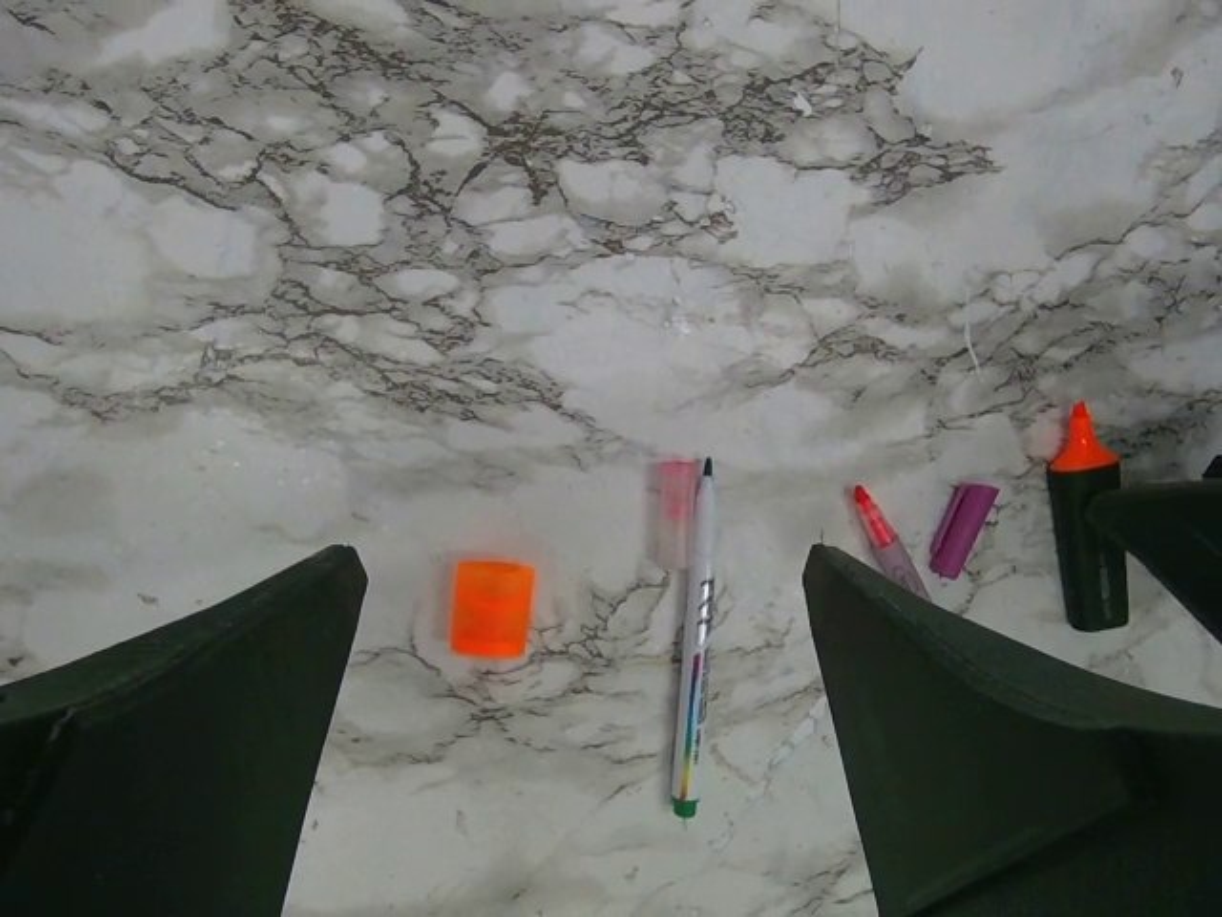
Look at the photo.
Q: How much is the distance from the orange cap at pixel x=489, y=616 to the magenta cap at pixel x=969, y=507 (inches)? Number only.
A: 7.8
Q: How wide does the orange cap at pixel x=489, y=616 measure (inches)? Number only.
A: 1.0
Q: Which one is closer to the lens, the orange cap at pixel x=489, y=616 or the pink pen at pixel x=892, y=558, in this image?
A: orange cap
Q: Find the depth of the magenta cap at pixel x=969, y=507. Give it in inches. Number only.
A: 12.0
